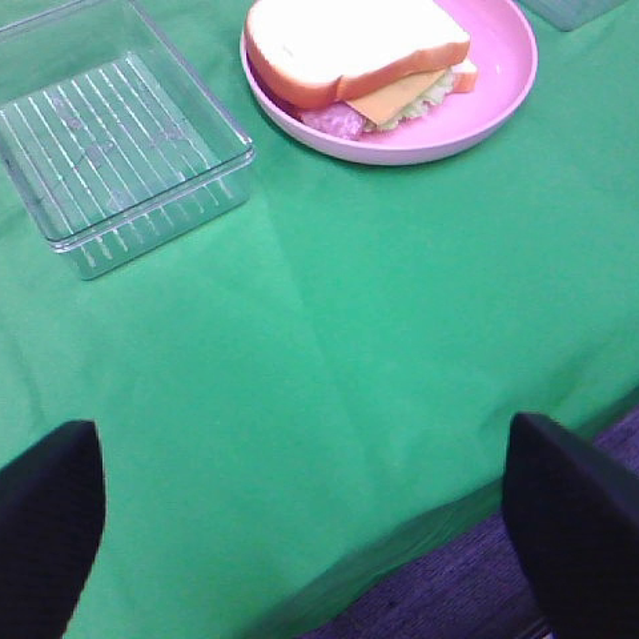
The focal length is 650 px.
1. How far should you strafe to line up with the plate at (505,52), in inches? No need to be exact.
right by 6 inches
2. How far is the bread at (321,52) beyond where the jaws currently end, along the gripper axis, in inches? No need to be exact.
14 inches
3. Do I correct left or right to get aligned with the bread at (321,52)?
right
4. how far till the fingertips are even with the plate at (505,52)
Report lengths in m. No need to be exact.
0.42 metres
